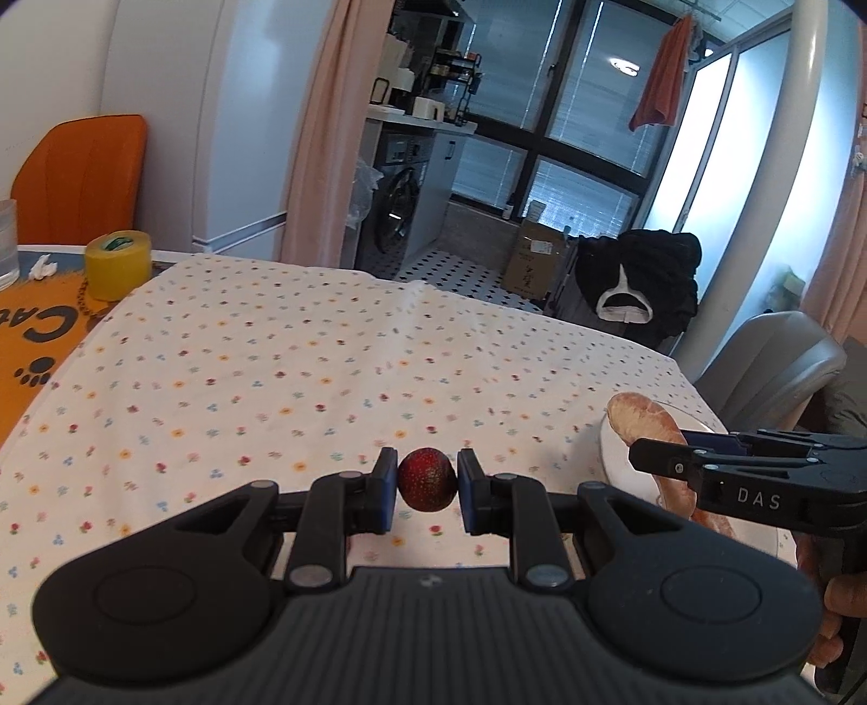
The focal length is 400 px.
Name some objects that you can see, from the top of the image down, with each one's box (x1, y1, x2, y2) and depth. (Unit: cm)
pink curtain: [281, 0, 393, 267]; 105.5 cm
orange towel: [629, 15, 694, 132]; 142.7 cm
washing machine: [355, 124, 434, 280]; 158.8 cm
cardboard box: [501, 220, 567, 300]; 238.5 cm
yellow tape roll: [84, 230, 152, 302]; 30.4 cm
black jacket: [574, 230, 701, 349]; 105.7 cm
brown sausage: [607, 392, 696, 518]; 21.9 cm
white plate: [600, 404, 778, 557]; 29.1 cm

